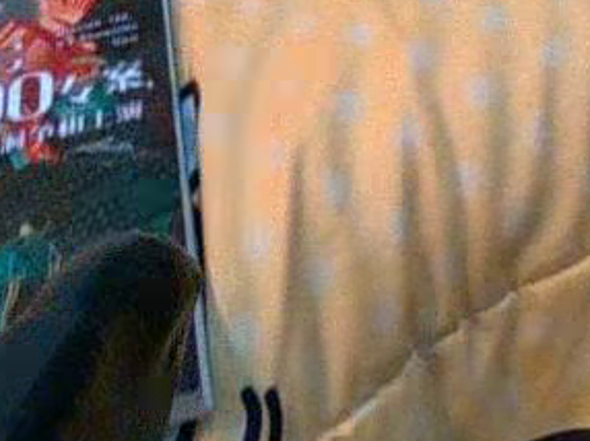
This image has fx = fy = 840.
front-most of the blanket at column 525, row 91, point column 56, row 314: point column 56, row 314
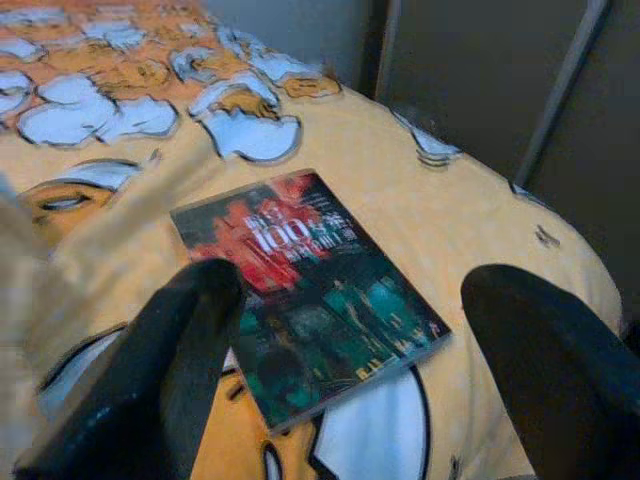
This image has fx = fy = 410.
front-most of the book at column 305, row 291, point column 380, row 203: book at column 305, row 291
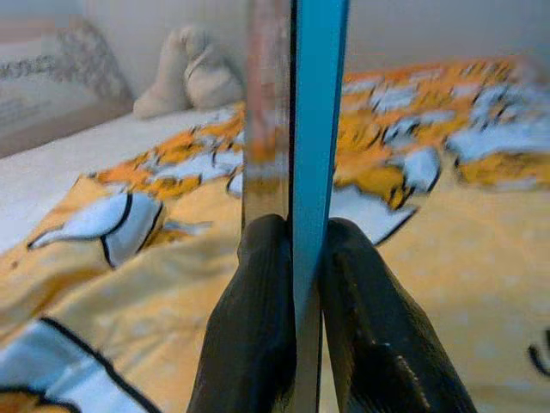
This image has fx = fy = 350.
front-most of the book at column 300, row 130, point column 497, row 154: book at column 300, row 130
